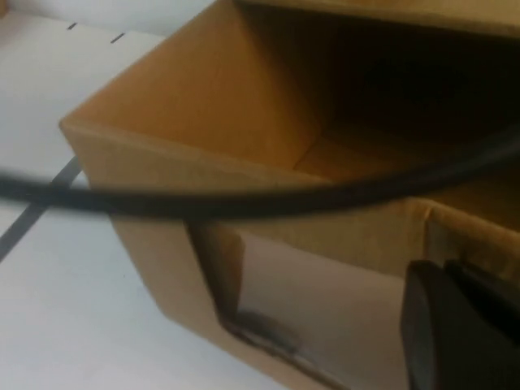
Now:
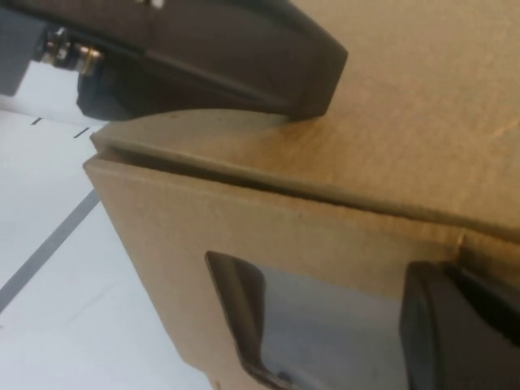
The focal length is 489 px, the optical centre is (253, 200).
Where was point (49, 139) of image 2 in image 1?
[86, 43]
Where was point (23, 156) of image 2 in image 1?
[63, 59]
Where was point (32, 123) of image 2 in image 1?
[67, 28]
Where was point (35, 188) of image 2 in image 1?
[78, 88]
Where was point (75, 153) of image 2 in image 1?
[113, 58]
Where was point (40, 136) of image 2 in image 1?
[76, 41]
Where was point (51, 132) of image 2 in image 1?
[87, 36]
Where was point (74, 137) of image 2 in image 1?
[110, 42]
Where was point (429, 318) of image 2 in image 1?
on the gripper
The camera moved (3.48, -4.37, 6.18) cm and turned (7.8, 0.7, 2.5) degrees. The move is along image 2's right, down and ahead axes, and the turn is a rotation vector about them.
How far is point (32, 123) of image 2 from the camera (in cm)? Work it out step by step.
Match in image 1: (67, 28)
Lens distortion: small
With the camera's turn undone = (67, 28) rotated by (-7.8, -0.7, -2.5) degrees = (61, 107)
Shift in x = 61 - 32 = 29 px
Pixels from centre = 61 - 253 = -192 px
Depth = (focal length × move right - pixels from centre × move ahead) / shift = (489 × 3.48 - (-192) × 6.18) / 29 = (1701.72 - (-1186.56)) / 29 = 2888.28 / 29 = 99.6 cm
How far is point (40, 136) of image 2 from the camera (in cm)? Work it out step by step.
Match in image 1: (76, 41)
Lens distortion: small
With the camera's turn undone = (76, 41) rotated by (-7.8, -0.7, -2.5) degrees = (70, 119)
Shift in x = 70 - 40 = 30 px
Pixels from centre = 70 - 253 = -183 px
Depth = (focal length × move right - pixels from centre × move ahead) / shift = (489 × 3.48 - (-183) × 6.18) / 30 = (1701.72 - (-1130.94)) / 30 = 2832.66 / 30 = 94.4 cm
